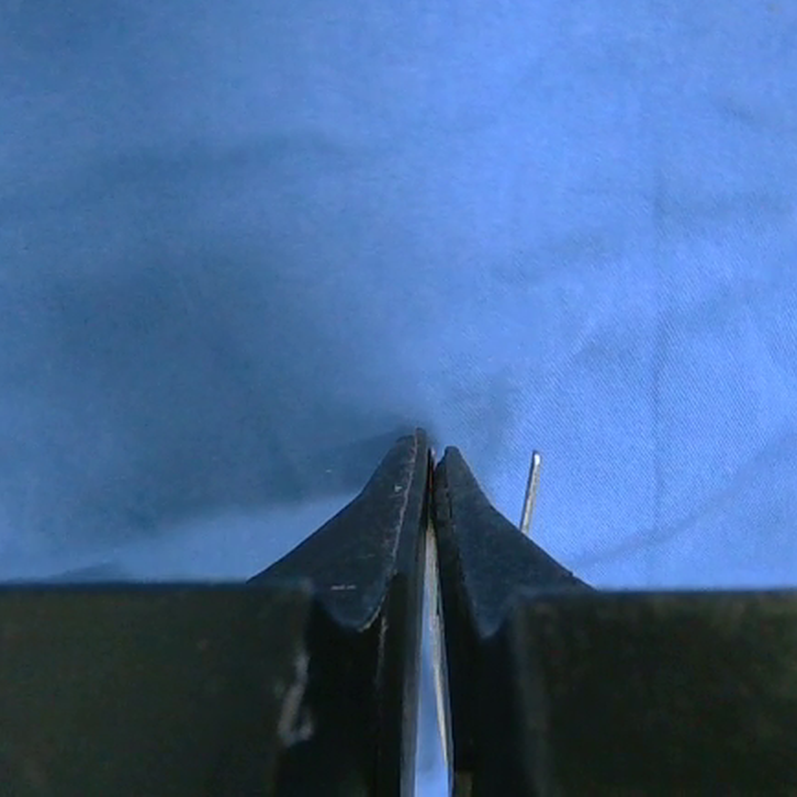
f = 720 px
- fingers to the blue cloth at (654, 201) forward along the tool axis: 29 mm
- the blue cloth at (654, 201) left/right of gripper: Right
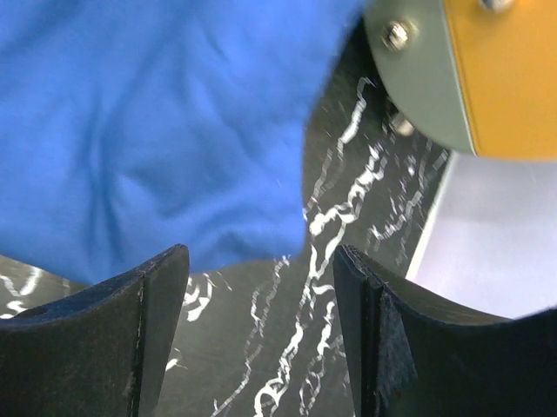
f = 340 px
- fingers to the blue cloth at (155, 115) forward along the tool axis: 88 mm
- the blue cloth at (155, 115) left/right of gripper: Left
